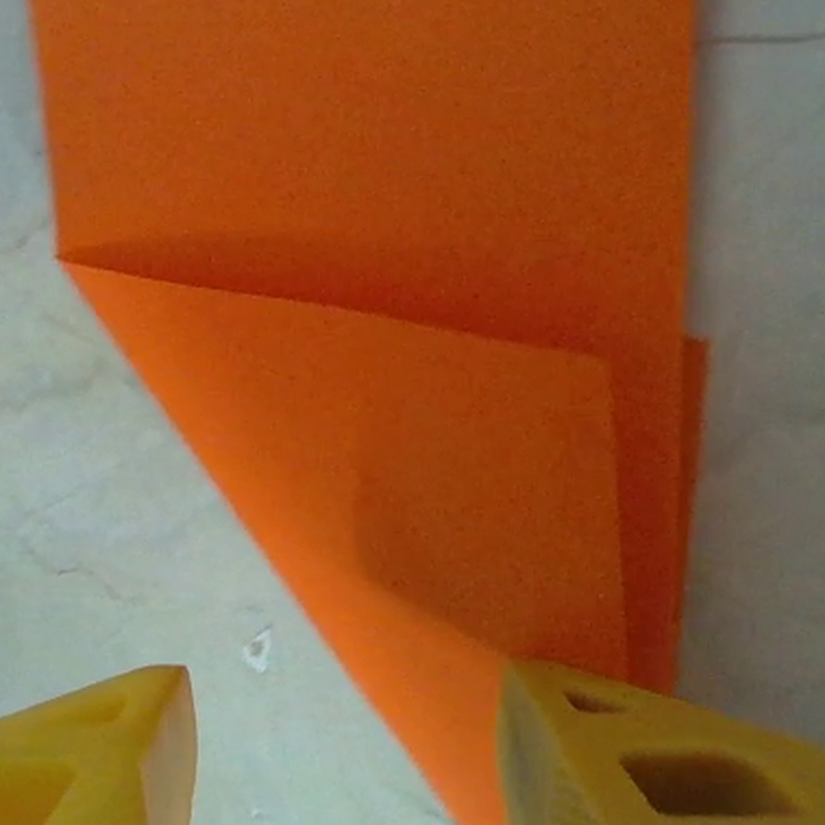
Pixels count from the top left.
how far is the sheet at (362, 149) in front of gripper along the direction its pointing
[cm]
Roughly 3.3 centimeters
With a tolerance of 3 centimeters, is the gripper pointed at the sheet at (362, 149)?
Nope
